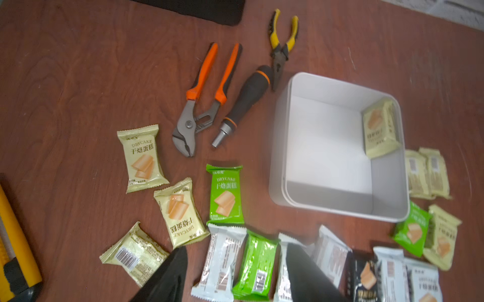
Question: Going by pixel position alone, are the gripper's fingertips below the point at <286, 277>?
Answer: No.

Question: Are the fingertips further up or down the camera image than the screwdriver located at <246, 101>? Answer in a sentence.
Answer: In the camera image, the fingertips appear further down.

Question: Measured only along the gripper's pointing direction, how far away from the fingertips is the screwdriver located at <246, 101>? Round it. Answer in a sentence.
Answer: Only counting the approach direction, the screwdriver located at <246, 101> is forward of the fingertip plane by 21cm.

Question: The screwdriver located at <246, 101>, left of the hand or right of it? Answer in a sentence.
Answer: With the gripper as reference, the screwdriver located at <246, 101> sits to the right.

